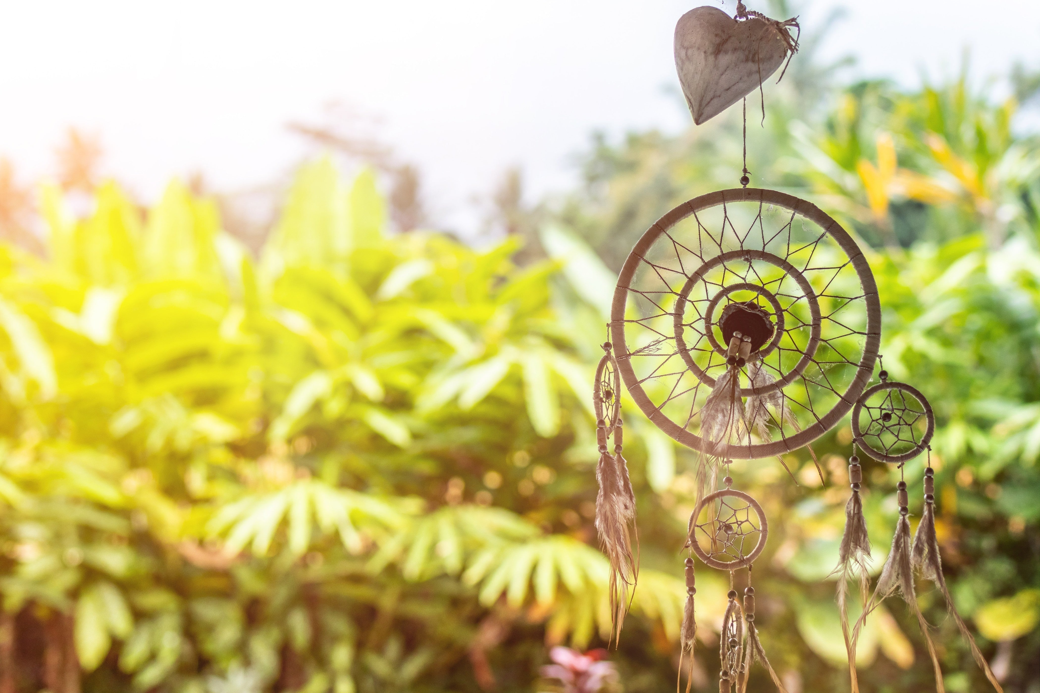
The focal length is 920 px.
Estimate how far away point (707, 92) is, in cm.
67.0
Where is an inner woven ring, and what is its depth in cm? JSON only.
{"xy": [778, 329], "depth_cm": 64.6}
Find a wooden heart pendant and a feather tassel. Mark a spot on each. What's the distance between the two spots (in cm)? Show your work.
Wooden heart pendant: pixel (724, 58), depth ≈ 66.4 cm
Feather tassel: pixel (615, 532), depth ≈ 70.2 cm
Gap in the image plane ≈ 35.9 cm
Depth gap = 70.2 − 66.4 = 3.8 cm
Total distance = √(gap in the image plane² + depth gap²) = √(35.9² + 3.8²) = 36.1 cm
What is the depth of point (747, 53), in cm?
66.5
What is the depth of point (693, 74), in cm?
67.3
